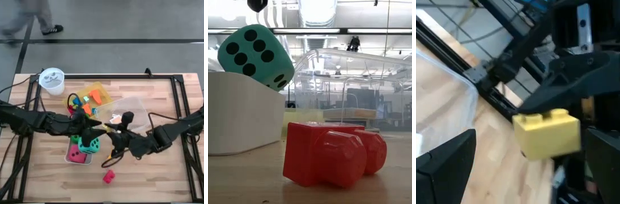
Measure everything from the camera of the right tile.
left-right and up-down from the gripper axis to the yellow block at (548, 133) ... Right by 0.4 inches, then up by 0.1 inches.
